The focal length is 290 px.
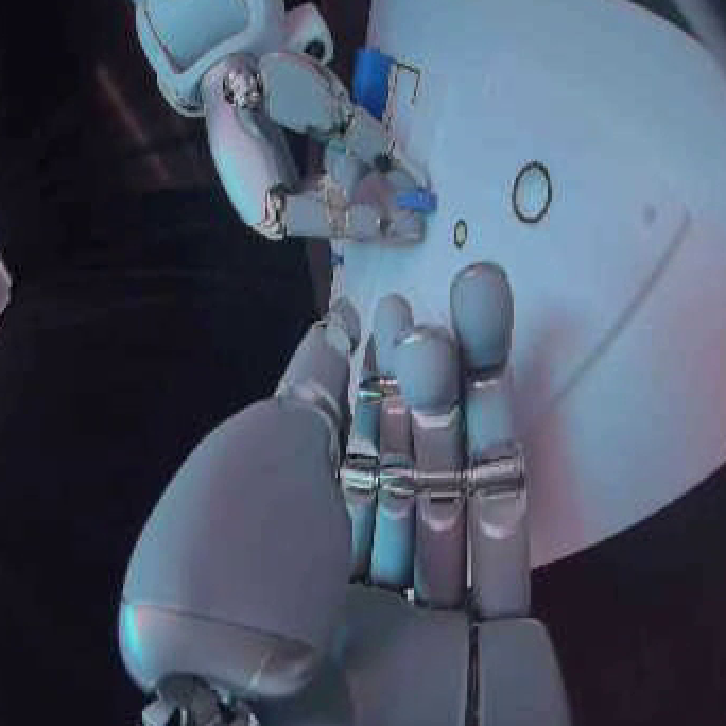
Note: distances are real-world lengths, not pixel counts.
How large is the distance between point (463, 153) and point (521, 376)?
0.10 m

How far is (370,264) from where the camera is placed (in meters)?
0.28

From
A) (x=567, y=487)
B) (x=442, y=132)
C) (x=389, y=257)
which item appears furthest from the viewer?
(x=389, y=257)

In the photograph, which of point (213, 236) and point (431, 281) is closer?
point (431, 281)

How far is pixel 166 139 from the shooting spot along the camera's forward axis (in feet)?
2.74

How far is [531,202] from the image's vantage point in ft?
0.35

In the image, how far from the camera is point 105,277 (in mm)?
894

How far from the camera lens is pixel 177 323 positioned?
871 mm

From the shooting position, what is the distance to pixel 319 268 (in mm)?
526

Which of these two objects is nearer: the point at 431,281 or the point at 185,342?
the point at 431,281

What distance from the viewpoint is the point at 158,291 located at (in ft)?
2.99

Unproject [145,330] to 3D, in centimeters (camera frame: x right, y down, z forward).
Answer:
(-77.2, -12.2, 83.7)

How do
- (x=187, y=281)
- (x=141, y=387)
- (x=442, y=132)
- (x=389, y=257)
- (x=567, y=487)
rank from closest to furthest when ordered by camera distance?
(x=567, y=487)
(x=442, y=132)
(x=389, y=257)
(x=141, y=387)
(x=187, y=281)

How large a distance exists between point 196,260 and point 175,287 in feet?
0.42

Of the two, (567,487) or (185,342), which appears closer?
(567,487)

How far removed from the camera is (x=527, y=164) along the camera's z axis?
10.6cm

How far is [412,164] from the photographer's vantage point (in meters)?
0.18

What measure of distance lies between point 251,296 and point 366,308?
792 millimetres

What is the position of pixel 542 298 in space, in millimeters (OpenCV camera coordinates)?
(75, -23, 108)

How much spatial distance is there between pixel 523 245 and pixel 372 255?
0.18m

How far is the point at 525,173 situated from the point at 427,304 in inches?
3.82

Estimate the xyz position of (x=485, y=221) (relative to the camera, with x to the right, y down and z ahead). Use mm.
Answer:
(63, -58, 135)

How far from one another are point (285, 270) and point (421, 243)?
0.93 metres
